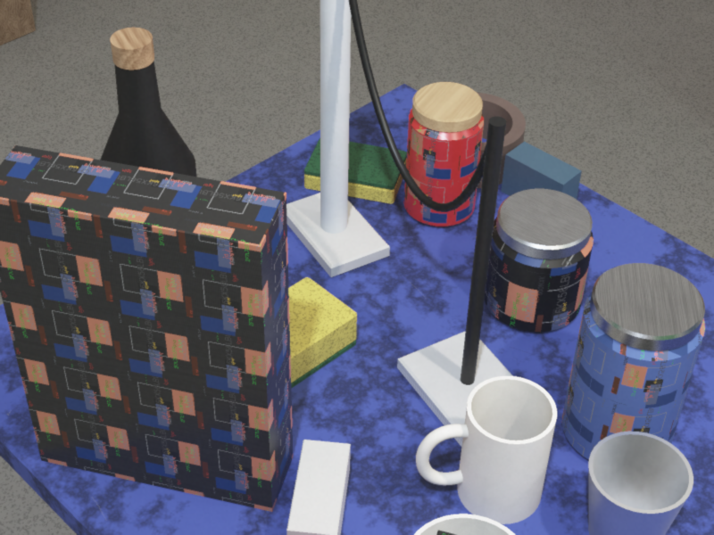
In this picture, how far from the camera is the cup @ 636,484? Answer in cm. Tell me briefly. Depth: 92.9 centimetres.
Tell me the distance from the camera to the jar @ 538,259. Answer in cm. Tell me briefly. About 103.1 centimetres from the camera.
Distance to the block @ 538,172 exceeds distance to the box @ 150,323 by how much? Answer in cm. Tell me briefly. by 35.8 centimetres
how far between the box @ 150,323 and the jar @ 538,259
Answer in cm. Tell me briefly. Around 35.9 centimetres, point to point.
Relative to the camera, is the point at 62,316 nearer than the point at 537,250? yep
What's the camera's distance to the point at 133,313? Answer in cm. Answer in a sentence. It's about 82.7 centimetres away.
